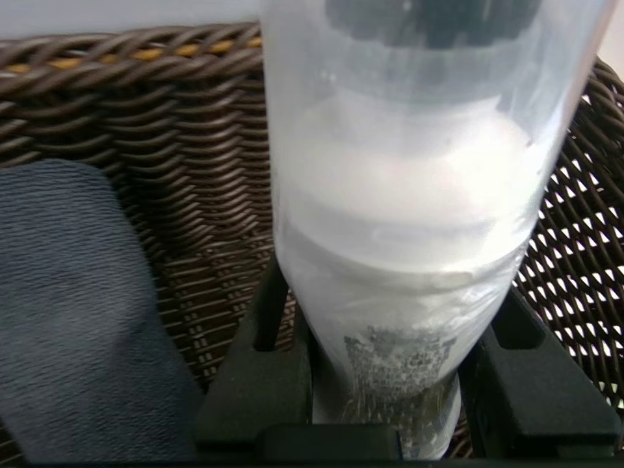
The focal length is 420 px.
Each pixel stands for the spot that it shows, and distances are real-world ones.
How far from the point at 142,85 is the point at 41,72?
0.02m

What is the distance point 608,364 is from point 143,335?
0.18 meters

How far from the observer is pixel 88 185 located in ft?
0.44

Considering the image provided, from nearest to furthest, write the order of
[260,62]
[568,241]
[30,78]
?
1. [30,78]
2. [260,62]
3. [568,241]

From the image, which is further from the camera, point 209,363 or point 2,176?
point 209,363

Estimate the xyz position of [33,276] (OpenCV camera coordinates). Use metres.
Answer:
(-0.075, 0.011, 0.117)

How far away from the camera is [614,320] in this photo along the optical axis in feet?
0.54

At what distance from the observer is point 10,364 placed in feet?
0.37

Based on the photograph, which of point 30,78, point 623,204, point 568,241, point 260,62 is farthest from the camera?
point 568,241

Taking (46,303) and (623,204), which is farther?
(623,204)

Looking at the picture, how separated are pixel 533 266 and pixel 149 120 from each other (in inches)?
6.98

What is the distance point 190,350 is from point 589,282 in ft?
0.58

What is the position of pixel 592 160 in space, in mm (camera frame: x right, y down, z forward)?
(115, -30, 162)

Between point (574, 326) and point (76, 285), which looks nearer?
point (76, 285)

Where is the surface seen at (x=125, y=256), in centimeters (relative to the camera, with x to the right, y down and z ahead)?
(-5.8, 0.7, 13.5)

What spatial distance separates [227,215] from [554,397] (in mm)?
149

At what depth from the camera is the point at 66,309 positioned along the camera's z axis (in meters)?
0.12

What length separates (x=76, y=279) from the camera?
12.2 centimetres

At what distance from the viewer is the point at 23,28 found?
109 millimetres

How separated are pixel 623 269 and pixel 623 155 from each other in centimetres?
4.6

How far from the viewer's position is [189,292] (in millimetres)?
193

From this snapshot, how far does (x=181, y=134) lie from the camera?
5.47 inches

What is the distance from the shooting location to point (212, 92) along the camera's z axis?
130mm
